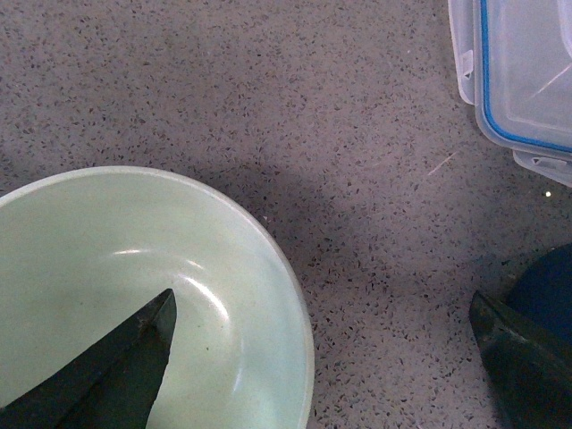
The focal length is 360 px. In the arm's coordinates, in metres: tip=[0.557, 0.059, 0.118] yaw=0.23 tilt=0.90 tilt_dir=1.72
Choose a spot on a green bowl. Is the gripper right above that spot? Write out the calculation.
Green bowl: pixel (96, 240)
Going straight down, the gripper lands at: (303, 306)
Offset right in the image: about -0.083 m
Offset up in the image: about 0.028 m
Image right, in the arm's axes = (cos(yaw), sin(yaw)) = (cos(0.23), sin(0.23)) = (0.974, 0.228)
Image up, in the arm's axes = (-sin(yaw), cos(yaw)) = (-0.228, 0.974)
Move = offset right * image right + offset up * image up = -0.083 * (0.974, 0.228) + 0.028 * (-0.228, 0.974) = (-0.087, 0.008) m
Target = tip + move = (0.557, 0.059) + (-0.087, 0.008) = (0.470, 0.067) m
Distance to move = sqrt((-0.087)^2 + 0.008^2) = 0.087 m
Lined up (within 0.02 m)? 0.087 >= 0.02, so no
